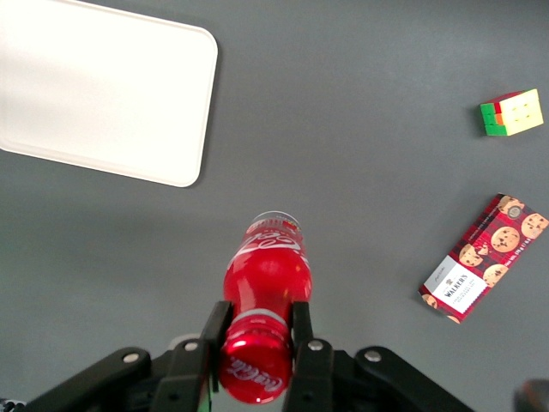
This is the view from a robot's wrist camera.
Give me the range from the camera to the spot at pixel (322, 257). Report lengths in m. 0.633
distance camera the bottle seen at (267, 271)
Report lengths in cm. 17.6
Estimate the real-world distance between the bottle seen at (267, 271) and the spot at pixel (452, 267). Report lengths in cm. 53.3
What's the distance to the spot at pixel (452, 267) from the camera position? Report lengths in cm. 59.5
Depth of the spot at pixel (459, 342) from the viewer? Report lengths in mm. 675
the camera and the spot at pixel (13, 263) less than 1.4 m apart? Yes
